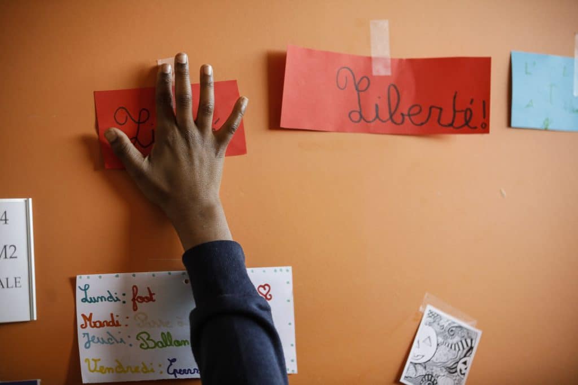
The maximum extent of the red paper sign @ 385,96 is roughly one hundred eighty-seven millimetres.
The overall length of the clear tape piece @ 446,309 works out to fifty-five millimetres.
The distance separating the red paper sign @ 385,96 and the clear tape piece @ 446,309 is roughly two hundred eight millimetres.
